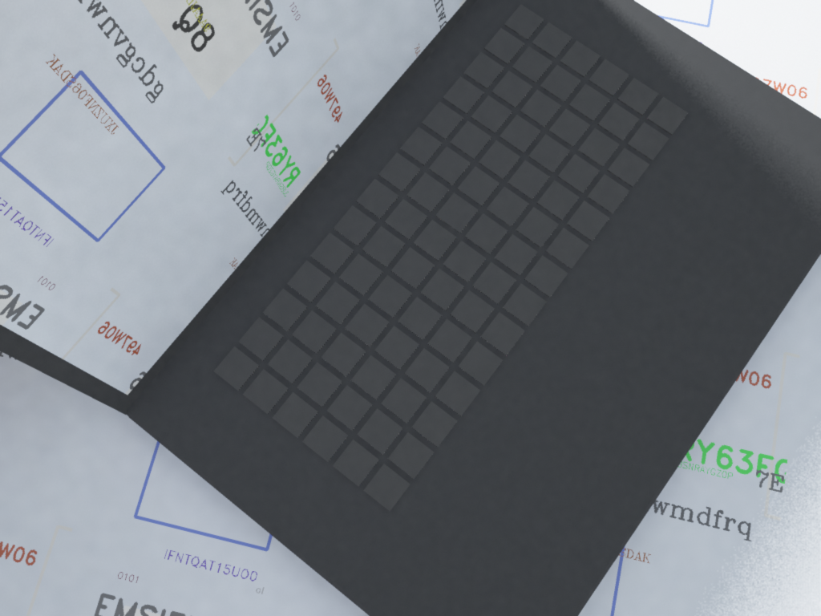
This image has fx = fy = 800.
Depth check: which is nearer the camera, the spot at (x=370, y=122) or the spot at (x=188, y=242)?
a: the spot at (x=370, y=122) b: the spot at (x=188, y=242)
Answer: b: the spot at (x=188, y=242)
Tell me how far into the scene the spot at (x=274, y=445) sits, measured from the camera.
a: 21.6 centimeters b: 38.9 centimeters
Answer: b: 38.9 centimeters
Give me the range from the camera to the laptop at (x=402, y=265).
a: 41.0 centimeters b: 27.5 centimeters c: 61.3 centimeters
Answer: a: 41.0 centimeters
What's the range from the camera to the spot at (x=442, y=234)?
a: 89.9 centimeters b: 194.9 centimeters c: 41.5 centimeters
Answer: c: 41.5 centimeters
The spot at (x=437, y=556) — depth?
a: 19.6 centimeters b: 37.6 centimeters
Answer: b: 37.6 centimeters
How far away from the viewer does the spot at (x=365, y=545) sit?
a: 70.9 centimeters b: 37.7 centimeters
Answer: b: 37.7 centimeters
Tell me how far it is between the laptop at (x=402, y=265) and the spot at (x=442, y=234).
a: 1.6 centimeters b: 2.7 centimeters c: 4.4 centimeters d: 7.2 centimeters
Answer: b: 2.7 centimeters
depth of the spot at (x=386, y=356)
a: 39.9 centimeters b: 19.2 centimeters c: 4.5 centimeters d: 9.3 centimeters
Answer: a: 39.9 centimeters
